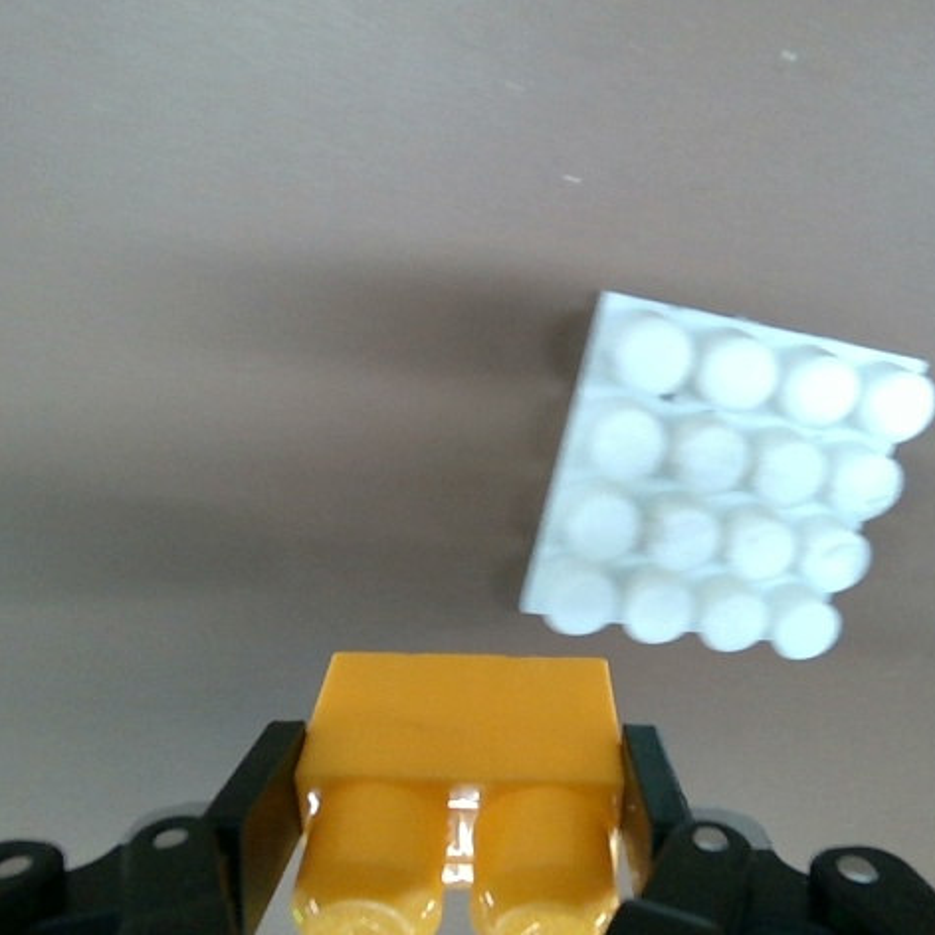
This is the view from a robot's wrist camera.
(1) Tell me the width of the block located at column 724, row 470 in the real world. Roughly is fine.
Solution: 123 mm.
